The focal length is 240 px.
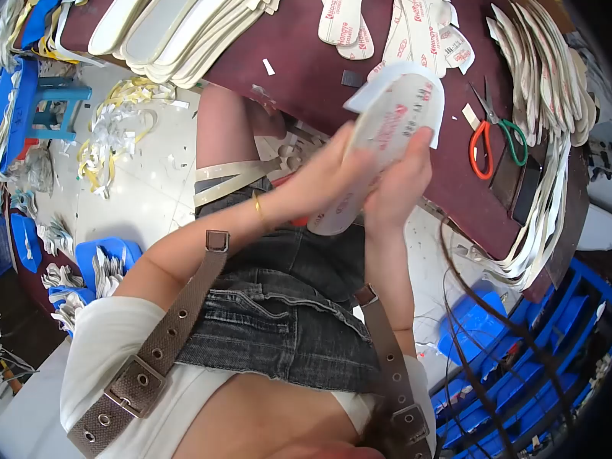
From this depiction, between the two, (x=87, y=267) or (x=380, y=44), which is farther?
(x=87, y=267)

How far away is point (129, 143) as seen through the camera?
0.900 meters

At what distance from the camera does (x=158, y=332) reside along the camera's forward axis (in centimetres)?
13.5

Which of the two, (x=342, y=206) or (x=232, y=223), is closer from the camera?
(x=232, y=223)

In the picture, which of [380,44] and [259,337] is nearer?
[259,337]

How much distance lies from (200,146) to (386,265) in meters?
0.390

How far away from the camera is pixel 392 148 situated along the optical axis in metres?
0.223

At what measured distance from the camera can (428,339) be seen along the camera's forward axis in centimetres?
133.6

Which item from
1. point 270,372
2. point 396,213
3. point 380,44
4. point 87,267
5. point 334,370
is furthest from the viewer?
point 87,267

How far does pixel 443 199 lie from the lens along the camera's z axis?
360 mm

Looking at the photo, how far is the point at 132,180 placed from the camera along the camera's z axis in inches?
38.30

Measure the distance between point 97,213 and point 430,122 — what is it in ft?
5.323

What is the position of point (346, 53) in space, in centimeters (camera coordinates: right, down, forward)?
(6.7, -25.4, 26.8)

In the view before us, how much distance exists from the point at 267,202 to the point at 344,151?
0.098 meters

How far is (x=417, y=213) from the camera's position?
107.6cm

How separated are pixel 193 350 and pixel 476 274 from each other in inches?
62.41

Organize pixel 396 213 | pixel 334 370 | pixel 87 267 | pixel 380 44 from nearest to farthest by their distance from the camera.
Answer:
pixel 334 370, pixel 396 213, pixel 380 44, pixel 87 267

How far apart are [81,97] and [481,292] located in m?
2.924

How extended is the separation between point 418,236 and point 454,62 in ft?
3.177

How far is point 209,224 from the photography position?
0.856 feet

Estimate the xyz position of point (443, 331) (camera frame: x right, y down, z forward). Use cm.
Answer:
(96.9, 69.7, 131.0)

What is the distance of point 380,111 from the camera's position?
0.196m

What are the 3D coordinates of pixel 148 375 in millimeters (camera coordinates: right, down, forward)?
(-100, 99, 107)
